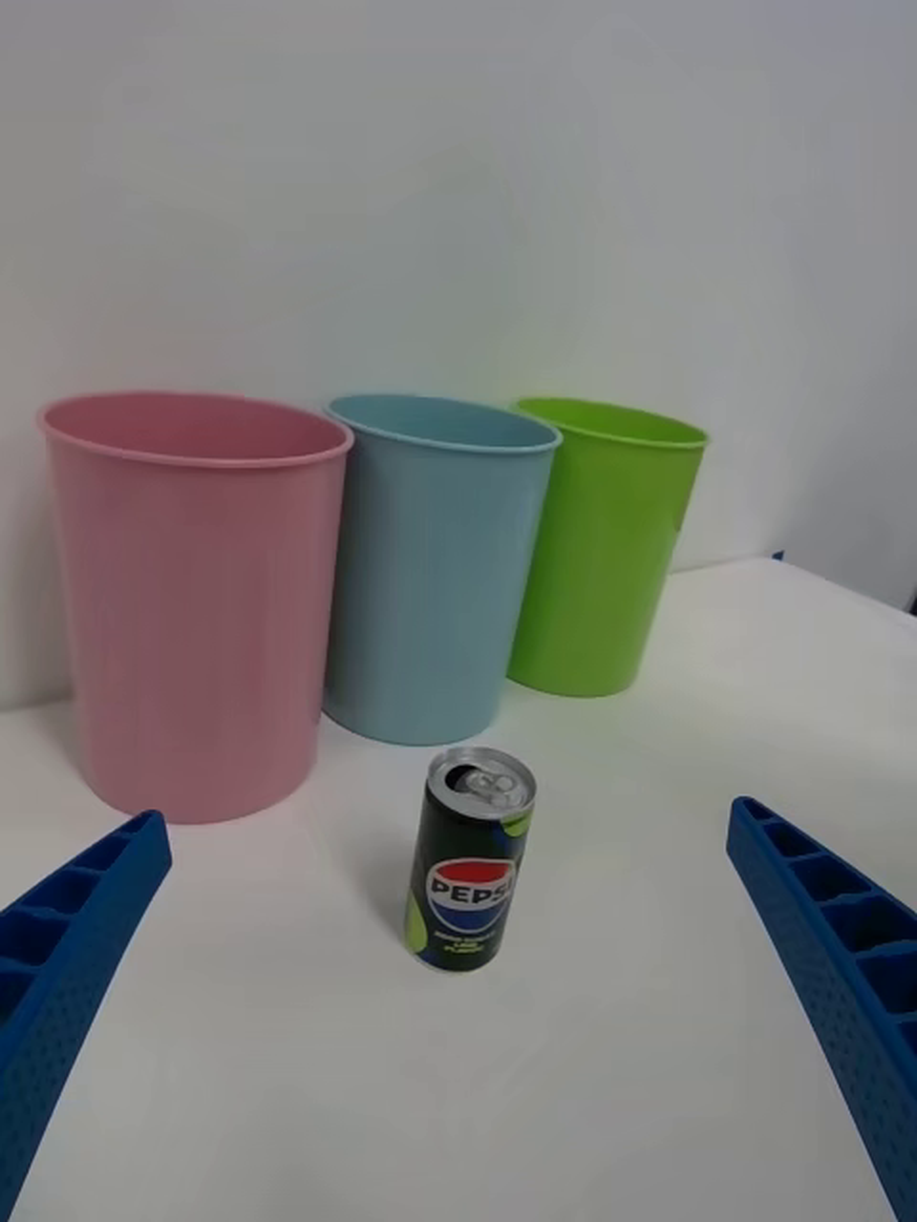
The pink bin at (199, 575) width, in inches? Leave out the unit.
6
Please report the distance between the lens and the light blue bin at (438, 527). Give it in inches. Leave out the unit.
18
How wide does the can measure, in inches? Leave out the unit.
2
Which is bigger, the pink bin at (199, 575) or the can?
pink bin
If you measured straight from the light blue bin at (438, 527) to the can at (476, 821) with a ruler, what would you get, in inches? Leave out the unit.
8
